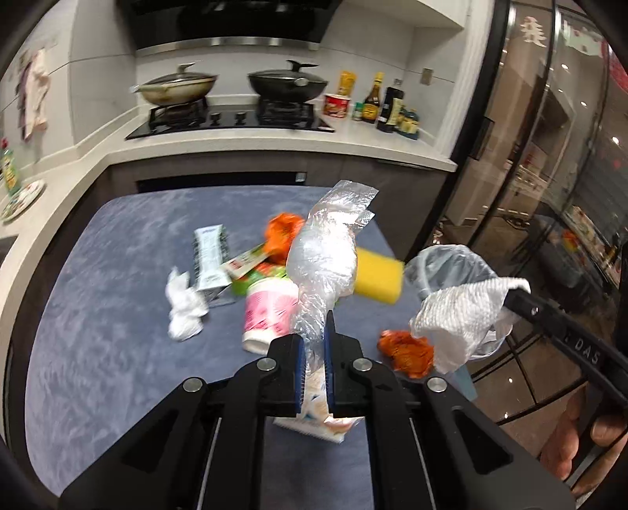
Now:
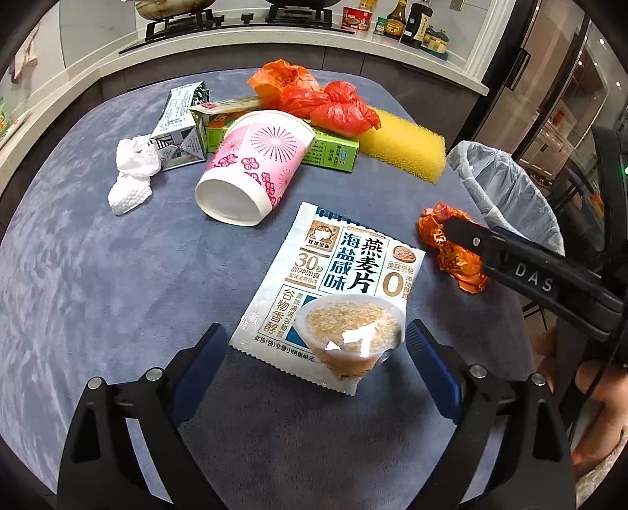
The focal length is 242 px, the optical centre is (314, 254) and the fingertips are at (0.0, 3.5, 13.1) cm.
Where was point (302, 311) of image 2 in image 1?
[312, 403]
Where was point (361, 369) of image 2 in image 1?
[344, 429]
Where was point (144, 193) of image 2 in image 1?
[197, 329]
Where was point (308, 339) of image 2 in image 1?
[316, 416]
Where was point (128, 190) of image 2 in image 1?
[186, 326]
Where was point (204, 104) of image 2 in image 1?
[231, 261]
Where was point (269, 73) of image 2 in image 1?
[274, 227]
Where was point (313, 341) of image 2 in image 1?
[319, 417]
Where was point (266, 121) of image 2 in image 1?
[279, 289]
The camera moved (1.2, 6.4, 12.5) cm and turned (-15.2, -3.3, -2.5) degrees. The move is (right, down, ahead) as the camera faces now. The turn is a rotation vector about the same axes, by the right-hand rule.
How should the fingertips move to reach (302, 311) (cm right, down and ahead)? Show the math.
Match in image 1: (312, 403)
Lens distortion: too large to triangulate
Depth ≈ 13.8 cm
Right of the camera = (x − centre x) × depth / focal length = (302 − 314) × 13.8 / 242 = -0.7 cm
Down from the camera = (y − centre y) × depth / focal length = (311 − 254) × 13.8 / 242 = 3.3 cm
From the fingertips = (right, down, depth) − fingertips = (-0.7, 3.3, 13.8) − (0.0, 3.5, 13.1) = (-0.7, -0.2, 0.7) cm
Between the fingers? maybe
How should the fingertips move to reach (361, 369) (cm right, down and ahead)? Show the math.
Match in image 1: (344, 429)
Lens distortion: too large to triangulate
Depth ≈ 11.8 cm
Right of the camera ≈ 2.5 cm
Down from the camera ≈ 6.1 cm
From the fingertips = (right, down, depth) − fingertips = (2.5, 6.1, 11.8) − (0.0, 3.5, 13.1) = (2.5, 2.6, -1.3) cm
Between the fingers? no
